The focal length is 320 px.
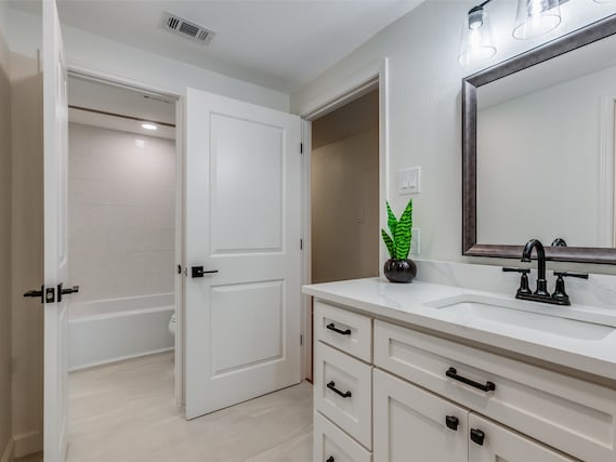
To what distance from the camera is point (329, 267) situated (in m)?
4.18

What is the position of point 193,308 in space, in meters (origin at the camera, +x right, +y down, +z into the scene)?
(-0.70, 0.47, 1.97)

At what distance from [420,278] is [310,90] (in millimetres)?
1607

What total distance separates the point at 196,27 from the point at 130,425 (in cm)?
226

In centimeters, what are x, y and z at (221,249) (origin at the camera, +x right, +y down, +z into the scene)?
(-55, 12, 207)

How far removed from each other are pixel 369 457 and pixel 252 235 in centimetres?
147

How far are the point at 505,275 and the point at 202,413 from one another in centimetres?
185

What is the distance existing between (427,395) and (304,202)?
1.75 m

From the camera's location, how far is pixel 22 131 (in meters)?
1.69

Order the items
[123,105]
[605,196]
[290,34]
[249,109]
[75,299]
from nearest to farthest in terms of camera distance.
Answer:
[605,196], [290,34], [249,109], [123,105], [75,299]

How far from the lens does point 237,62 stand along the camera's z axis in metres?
2.11

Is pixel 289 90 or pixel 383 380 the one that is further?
pixel 289 90

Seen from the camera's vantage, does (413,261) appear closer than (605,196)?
No

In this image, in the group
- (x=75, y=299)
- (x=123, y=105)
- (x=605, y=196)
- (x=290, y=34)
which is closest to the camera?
(x=605, y=196)

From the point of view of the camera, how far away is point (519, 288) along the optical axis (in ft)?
3.72

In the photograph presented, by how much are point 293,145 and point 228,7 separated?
38.1 inches

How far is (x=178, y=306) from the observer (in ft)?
6.83

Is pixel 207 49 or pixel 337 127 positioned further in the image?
pixel 337 127

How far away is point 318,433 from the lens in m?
1.31

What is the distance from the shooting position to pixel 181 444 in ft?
5.56

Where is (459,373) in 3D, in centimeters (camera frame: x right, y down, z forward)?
(40, 37, 82)

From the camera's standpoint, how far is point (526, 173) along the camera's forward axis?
3.90ft

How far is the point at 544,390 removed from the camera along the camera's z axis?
0.66 m
